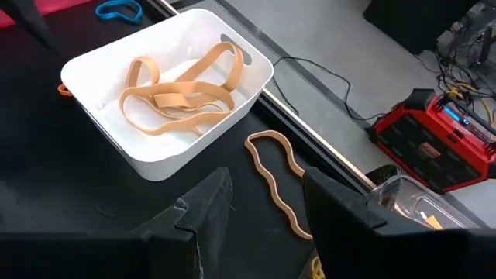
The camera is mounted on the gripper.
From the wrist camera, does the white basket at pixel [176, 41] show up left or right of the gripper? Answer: left
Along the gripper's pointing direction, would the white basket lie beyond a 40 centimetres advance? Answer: no
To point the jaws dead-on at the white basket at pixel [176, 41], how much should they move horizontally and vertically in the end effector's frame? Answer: left: 10.0 centimetres, up: 5.9 centimetres
